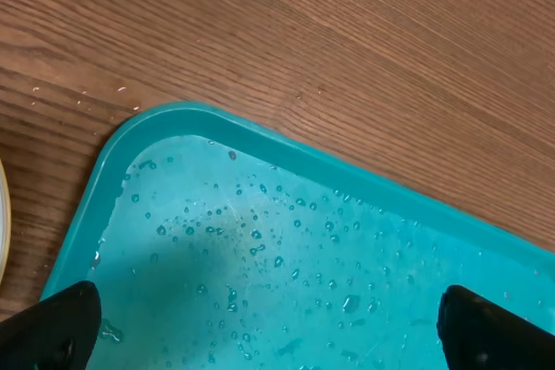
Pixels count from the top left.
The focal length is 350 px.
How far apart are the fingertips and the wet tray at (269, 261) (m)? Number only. 0.117
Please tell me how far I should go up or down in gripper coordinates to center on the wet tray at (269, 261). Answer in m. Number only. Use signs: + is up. -0.066
